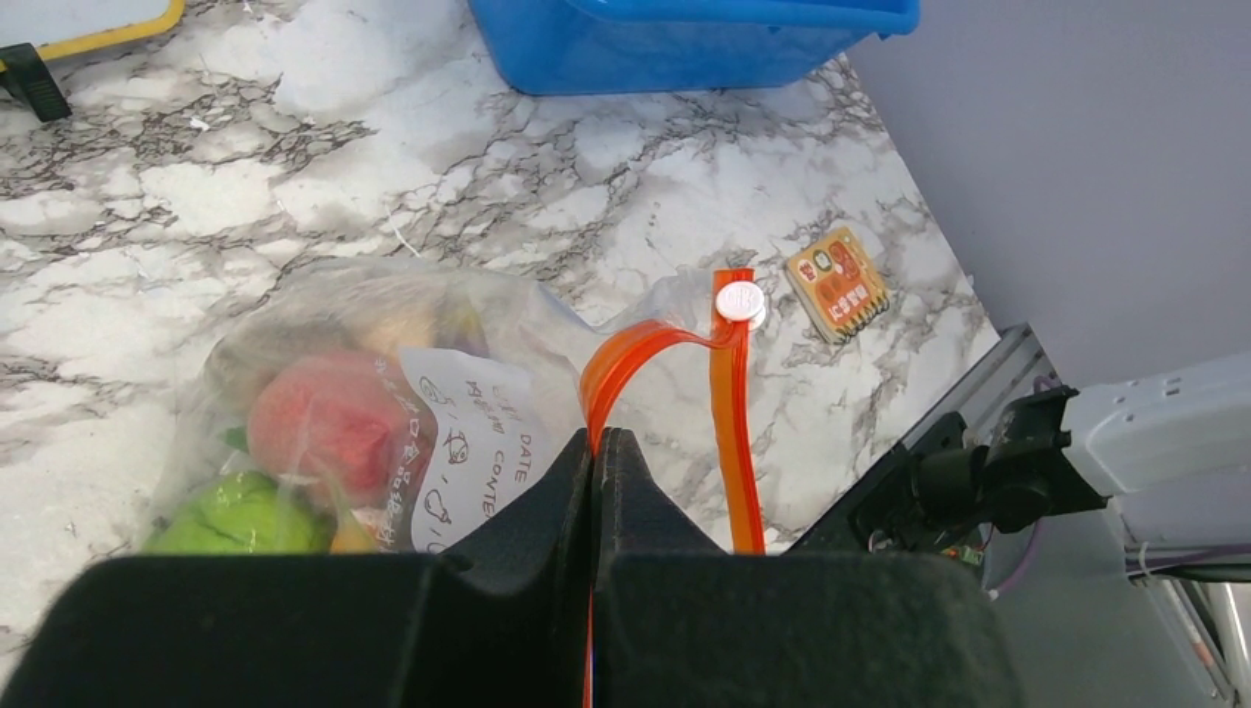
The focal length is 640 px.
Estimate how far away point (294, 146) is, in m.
0.359
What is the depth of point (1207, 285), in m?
0.601
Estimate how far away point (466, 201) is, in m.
0.407
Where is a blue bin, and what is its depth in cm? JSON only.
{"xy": [571, 44], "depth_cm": 40.2}
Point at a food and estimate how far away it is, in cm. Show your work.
Location: (328, 421)
Opposite edges: (306, 484), (354, 351)
Apparent size = sqrt((354 - 306)^2 + (484 - 351)^2) = 141 px
Actual size: about 6.7 cm
Distance = focal length * actual size / apparent size = 640 * 6.7 / 141 = 30.4 cm
